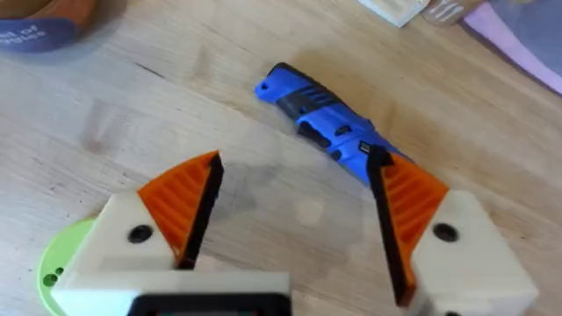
1. What's the 3D distance pixel (x=32, y=209) to the screwdriver located at (x=338, y=127)? Answer in a sentence.
The Euclidean distance from pixel (x=32, y=209) to the screwdriver located at (x=338, y=127) measures 0.288 m.
2. What's the 3D distance pixel (x=115, y=78) to pixel (x=160, y=136)? Answer in a sentence.
The Euclidean distance from pixel (x=115, y=78) to pixel (x=160, y=136) measures 0.073 m.
3. What's the 3D distance pixel (x=476, y=29) to pixel (x=271, y=88)? Answer in a sentence.
The Euclidean distance from pixel (x=476, y=29) to pixel (x=271, y=88) measures 0.285 m.
4. What's the 3D distance pixel (x=80, y=64) to pixel (x=335, y=239)? Answer in a sentence.
The Euclidean distance from pixel (x=80, y=64) to pixel (x=335, y=239) measures 0.315 m.
5. At what distance from the camera does pixel (x=32, y=209) appear? Answer in a sentence.
In camera coordinates, pixel (x=32, y=209) has a depth of 0.282 m.
6. So which is further, pixel (x=160, y=136) or pixel (x=476, y=29)? Answer in a sentence.
Between pixel (x=160, y=136) and pixel (x=476, y=29), the object deeper in the scene is pixel (x=476, y=29).
7. Could you estimate how far the screwdriver located at (x=338, y=127) is from the camera? Answer in a sentence.
The distance between the lens and the screwdriver located at (x=338, y=127) is 0.322 m.
8. What's the distance from my viewpoint to pixel (x=271, y=88)? Answer in a sentence.
From where the picture was taken, pixel (x=271, y=88) is about 0.326 m away.
